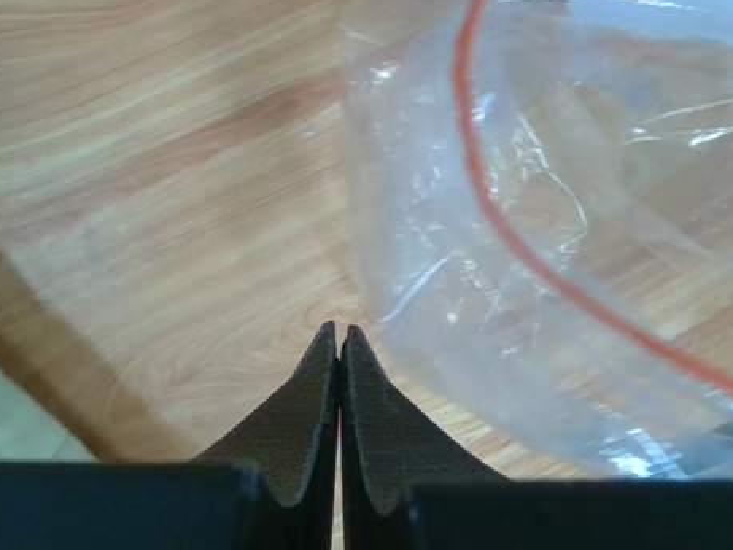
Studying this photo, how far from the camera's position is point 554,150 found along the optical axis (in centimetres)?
33.2

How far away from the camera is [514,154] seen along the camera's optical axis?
32.8 cm

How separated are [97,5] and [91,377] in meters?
0.158

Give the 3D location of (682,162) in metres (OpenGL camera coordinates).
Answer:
(0.162, 0.058, -0.353)

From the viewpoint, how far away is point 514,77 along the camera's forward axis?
317 mm

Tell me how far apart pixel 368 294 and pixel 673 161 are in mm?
171

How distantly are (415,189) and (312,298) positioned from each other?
0.228 ft

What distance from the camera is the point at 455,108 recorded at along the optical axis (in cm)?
31.4

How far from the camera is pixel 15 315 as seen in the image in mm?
288

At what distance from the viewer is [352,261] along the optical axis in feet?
1.054

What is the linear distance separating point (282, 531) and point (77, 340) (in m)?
0.282

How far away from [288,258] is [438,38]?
119mm

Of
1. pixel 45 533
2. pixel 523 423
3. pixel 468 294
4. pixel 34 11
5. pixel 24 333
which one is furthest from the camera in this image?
pixel 523 423

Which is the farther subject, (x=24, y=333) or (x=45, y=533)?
(x=24, y=333)

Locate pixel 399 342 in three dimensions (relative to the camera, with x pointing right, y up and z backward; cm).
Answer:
(1.6, -3.3, -33.8)

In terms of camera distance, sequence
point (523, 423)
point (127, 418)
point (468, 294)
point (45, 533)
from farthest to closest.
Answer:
point (523, 423) → point (468, 294) → point (127, 418) → point (45, 533)

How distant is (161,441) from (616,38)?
28.7 centimetres

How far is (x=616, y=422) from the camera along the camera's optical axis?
378 millimetres

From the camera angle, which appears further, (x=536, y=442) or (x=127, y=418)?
(x=536, y=442)

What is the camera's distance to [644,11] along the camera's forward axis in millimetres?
324

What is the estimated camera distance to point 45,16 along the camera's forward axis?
10.24 inches

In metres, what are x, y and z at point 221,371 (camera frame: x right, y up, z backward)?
(-0.068, -0.045, -0.319)
